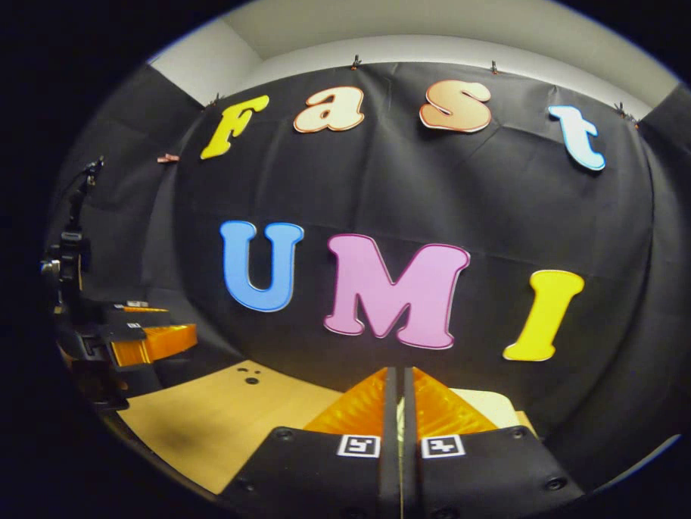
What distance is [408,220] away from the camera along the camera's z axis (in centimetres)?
56.1

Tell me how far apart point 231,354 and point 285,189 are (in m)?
0.76

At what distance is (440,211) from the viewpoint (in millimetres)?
534

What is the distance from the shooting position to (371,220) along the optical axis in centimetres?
59.4

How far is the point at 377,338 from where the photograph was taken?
2.076ft

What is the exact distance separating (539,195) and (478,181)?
0.541 feet

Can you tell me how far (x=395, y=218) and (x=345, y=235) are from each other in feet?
0.44

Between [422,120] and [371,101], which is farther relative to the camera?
[371,101]

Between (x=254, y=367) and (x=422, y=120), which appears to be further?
(x=254, y=367)

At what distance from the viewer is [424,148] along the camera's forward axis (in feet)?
1.78

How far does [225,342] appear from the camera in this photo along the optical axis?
855 mm

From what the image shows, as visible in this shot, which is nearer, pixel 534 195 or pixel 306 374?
pixel 534 195

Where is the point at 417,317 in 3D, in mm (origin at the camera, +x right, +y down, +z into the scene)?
(176, 167, 575)

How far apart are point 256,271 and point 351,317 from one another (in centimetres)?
32.1

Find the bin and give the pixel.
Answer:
(494,401)

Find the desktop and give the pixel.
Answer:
(218, 418)

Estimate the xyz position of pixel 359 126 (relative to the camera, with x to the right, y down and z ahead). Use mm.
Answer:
(16, -431, 601)

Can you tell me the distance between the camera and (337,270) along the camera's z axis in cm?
63.9

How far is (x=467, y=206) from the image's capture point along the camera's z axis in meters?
0.51
